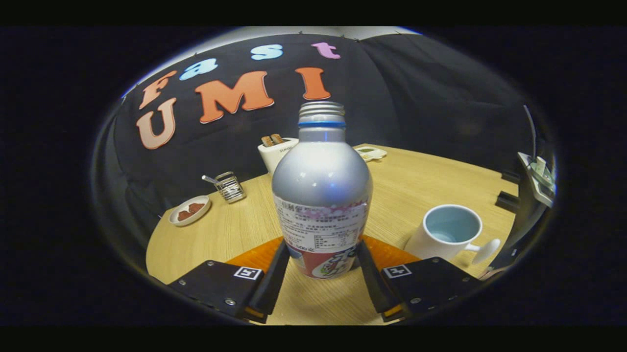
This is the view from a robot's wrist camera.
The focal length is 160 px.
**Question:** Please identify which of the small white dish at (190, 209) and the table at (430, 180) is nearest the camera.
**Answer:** The table.

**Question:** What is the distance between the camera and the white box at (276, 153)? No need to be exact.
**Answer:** 16 inches.

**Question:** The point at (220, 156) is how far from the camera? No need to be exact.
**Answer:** 22 inches.

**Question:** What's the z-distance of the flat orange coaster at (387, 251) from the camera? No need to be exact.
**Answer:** 4 inches.

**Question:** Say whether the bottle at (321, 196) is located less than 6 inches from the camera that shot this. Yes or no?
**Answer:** Yes.

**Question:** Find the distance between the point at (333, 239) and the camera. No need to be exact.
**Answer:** 4 inches.

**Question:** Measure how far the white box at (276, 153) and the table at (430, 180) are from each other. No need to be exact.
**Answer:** 15 inches.

